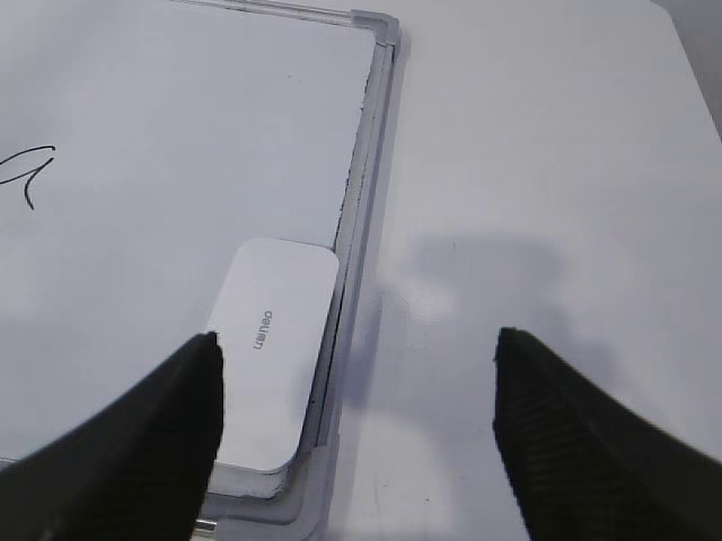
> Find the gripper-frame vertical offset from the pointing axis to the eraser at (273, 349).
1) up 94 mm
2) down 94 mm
2) down 94 mm
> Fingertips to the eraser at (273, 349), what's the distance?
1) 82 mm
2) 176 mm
2) 176 mm
